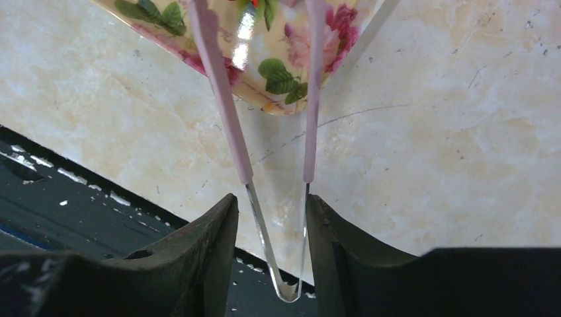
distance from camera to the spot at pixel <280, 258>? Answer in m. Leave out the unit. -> 0.215
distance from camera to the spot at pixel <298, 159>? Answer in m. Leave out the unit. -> 0.190
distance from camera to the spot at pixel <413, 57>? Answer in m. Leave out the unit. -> 0.171
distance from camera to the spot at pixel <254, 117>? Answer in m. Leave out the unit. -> 0.181
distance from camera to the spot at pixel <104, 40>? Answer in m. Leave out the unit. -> 0.166
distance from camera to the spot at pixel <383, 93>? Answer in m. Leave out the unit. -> 0.177
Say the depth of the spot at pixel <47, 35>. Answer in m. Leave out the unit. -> 0.165
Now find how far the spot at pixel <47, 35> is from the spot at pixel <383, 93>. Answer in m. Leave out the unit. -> 0.203
